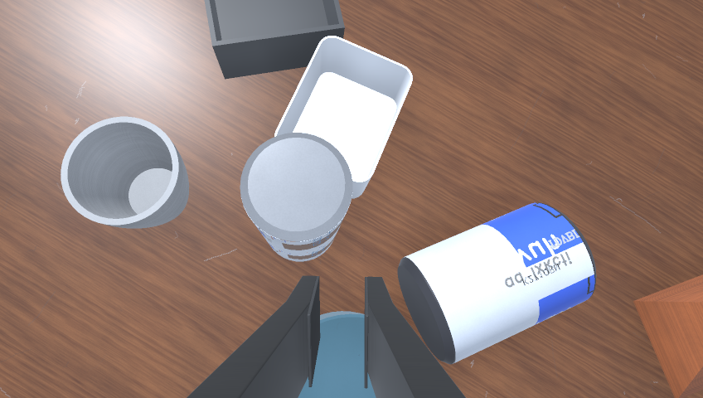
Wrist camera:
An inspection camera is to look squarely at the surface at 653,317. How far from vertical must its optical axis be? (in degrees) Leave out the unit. 90
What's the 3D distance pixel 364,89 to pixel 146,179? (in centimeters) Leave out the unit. 18.0
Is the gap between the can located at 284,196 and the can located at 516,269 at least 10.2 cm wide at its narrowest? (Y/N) N
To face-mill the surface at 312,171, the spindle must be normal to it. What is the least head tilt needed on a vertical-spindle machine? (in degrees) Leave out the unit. 0
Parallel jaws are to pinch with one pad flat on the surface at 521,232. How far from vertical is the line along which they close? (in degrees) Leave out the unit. 38
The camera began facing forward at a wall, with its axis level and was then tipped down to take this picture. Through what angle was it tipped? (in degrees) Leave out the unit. 77
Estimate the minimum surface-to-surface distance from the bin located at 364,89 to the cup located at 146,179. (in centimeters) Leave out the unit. 5.9
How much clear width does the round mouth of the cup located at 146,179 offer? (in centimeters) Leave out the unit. 5.9
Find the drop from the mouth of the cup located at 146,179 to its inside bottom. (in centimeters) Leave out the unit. 6.5
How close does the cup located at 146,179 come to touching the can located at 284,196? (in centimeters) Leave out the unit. 4.8
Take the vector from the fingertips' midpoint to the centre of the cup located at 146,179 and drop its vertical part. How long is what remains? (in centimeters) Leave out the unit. 14.3
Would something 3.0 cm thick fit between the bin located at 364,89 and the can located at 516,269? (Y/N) Y
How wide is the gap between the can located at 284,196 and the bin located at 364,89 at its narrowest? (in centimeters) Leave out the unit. 0.8
